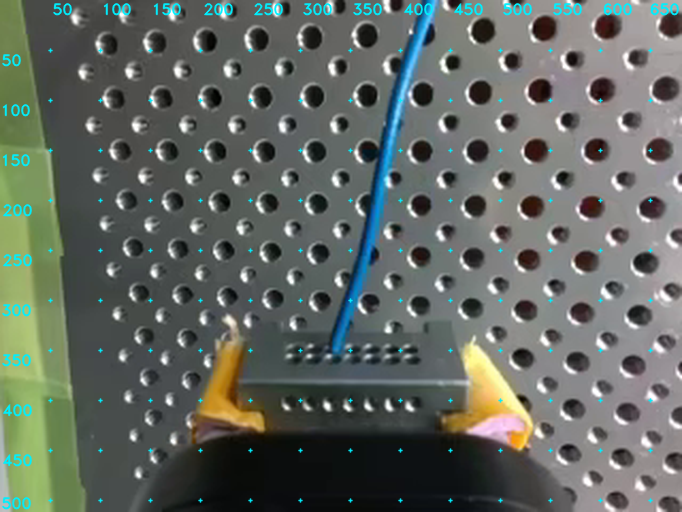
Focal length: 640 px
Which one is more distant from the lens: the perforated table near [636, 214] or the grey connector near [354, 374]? The perforated table
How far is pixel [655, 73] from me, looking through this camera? 0.214 metres
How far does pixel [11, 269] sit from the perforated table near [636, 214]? 0.257 metres
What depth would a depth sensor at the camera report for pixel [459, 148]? 0.233 metres
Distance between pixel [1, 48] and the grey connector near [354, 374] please 0.226 metres
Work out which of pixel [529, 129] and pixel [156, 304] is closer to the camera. Pixel [529, 129]
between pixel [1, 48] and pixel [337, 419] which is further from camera Pixel [1, 48]
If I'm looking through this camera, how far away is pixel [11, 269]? 0.285 metres
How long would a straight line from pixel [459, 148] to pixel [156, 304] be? 0.142 metres
